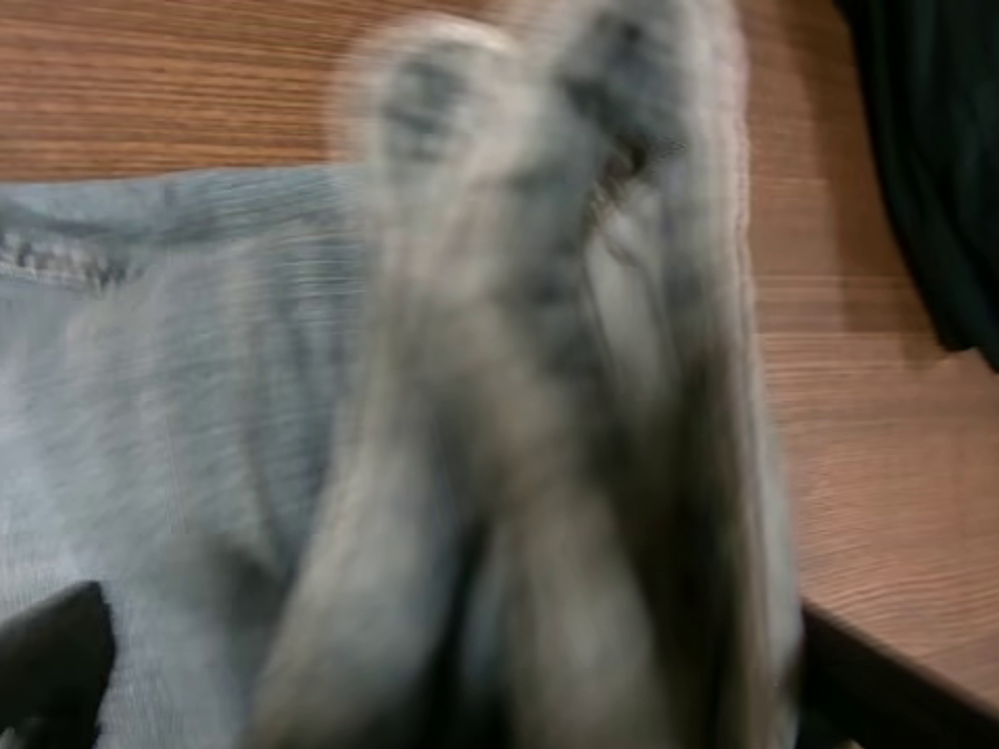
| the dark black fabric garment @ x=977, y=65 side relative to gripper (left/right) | right |
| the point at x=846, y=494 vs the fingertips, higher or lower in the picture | higher |
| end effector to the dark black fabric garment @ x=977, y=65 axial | 0.227 m |
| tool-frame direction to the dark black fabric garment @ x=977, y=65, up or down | up |
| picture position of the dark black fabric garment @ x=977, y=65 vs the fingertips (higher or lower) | higher |
